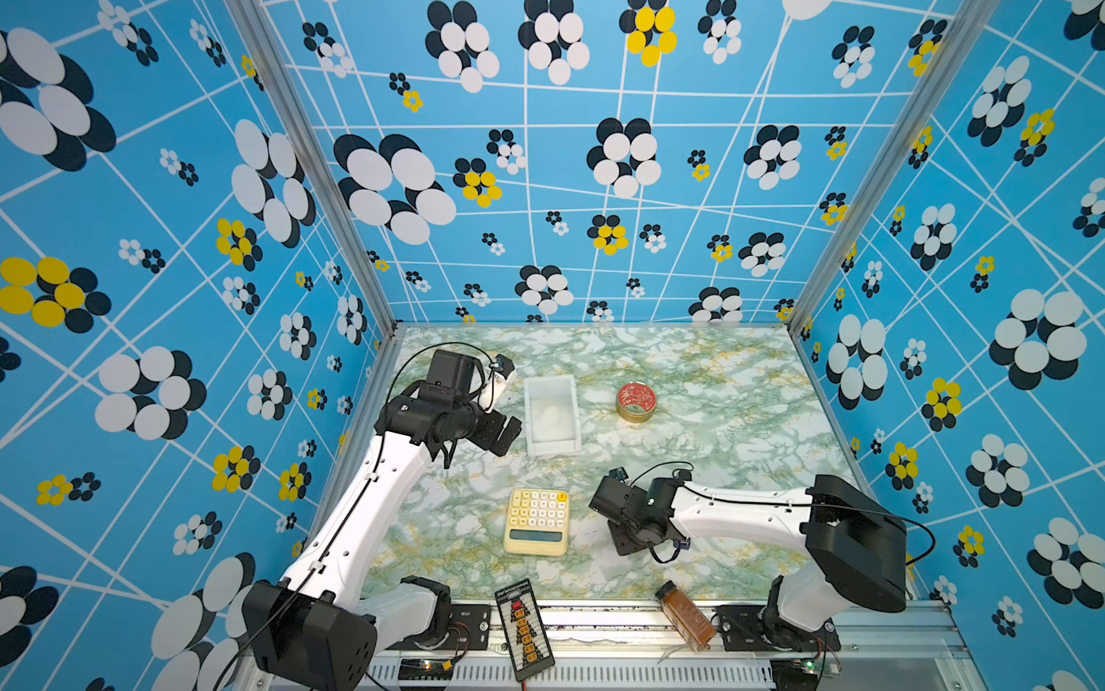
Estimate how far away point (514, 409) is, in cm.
104.9
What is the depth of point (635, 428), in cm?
100.9
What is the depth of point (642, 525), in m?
0.63
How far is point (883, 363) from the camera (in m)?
0.92
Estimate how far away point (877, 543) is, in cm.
45.9
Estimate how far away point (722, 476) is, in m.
0.93
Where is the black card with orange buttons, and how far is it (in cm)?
(518, 611), 75.0 cm
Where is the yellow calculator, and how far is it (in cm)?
(538, 519), 85.3 cm
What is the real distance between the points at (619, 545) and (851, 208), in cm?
90.3
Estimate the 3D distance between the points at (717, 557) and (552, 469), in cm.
37.7
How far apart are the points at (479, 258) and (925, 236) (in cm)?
95.9
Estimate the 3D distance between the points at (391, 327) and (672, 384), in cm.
82.1
